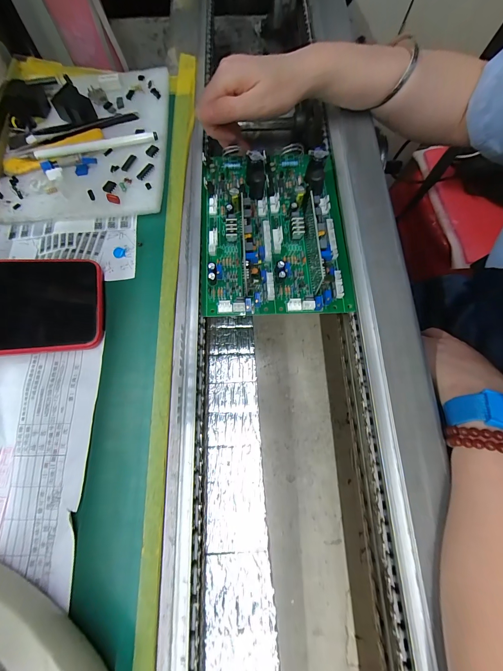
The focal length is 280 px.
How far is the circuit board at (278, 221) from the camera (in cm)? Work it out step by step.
Edge pixels: (292, 145), (292, 313)
True span ≈ 15.5 cm
Span in the image = 313 − 145 = 168 px
Distance from the camera = focal length × true span ÷ span in the image = 280 × 15.5 ÷ 168 = 25.8 cm
